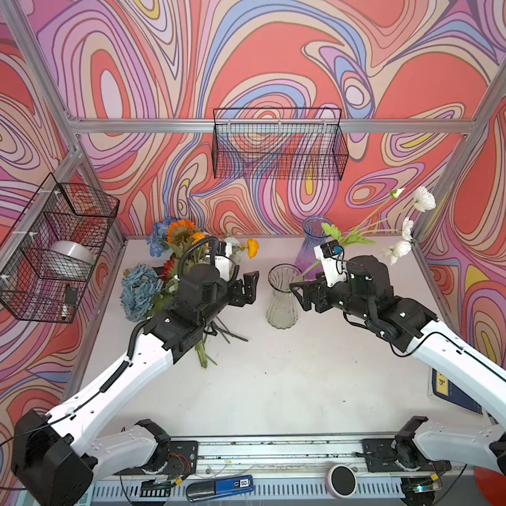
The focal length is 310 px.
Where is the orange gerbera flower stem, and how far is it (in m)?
(177, 231), 0.995 m
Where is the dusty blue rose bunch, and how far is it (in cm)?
(140, 287), 90.9 cm
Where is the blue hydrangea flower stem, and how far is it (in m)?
(157, 240), 1.126 m
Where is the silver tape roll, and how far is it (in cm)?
(66, 259), 70.8 cm
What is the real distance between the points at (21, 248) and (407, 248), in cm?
84.2
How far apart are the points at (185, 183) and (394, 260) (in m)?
0.746
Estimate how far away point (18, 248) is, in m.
0.679
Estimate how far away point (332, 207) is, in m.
1.196
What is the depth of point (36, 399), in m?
0.784
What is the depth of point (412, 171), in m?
1.081
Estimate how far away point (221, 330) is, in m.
0.925
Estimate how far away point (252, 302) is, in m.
0.683
